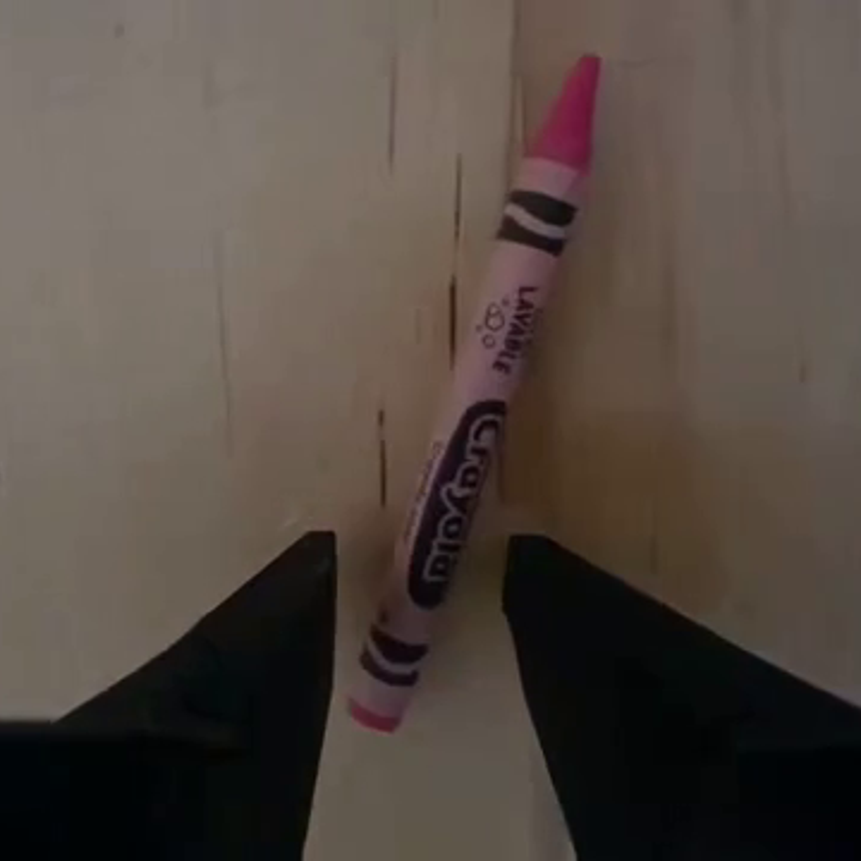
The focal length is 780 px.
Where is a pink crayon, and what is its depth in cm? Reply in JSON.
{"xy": [481, 395], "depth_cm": 9.2}
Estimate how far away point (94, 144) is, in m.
0.098
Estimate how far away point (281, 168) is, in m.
0.096
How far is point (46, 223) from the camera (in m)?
0.101
